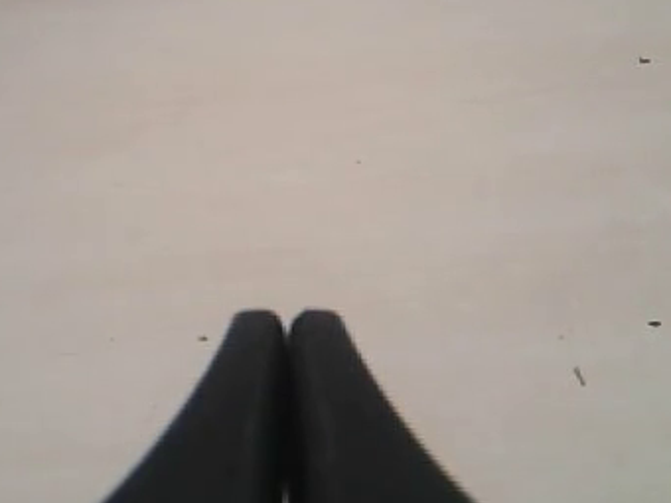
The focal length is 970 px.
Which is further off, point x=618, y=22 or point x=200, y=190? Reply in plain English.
That would be point x=618, y=22.
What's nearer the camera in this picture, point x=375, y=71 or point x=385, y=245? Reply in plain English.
The nearer one is point x=385, y=245.
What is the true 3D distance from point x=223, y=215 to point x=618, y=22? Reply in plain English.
0.283 m or so.
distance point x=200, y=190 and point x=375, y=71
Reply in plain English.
roughly 0.141 m
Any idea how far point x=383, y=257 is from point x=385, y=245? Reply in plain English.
I'd say 0.008 m.
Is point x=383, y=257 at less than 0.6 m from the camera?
Yes
